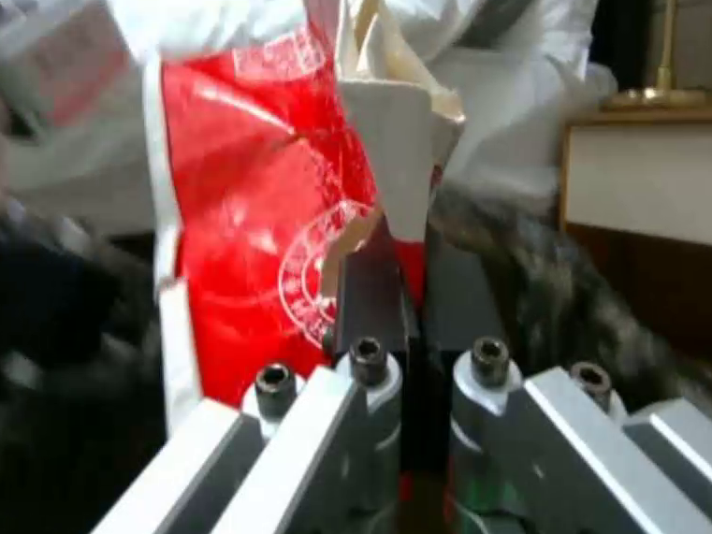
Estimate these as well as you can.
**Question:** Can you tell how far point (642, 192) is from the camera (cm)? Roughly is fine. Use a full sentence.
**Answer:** Point (642, 192) appears at a camera distance of 77 cm.

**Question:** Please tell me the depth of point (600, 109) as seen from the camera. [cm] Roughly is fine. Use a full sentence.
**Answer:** The z-distance from the camera to point (600, 109) is 89 cm.

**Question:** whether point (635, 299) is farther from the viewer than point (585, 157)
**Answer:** Yes.

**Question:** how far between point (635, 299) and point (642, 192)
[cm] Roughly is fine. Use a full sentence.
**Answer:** The distance of point (635, 299) from point (642, 192) is about 37 cm.

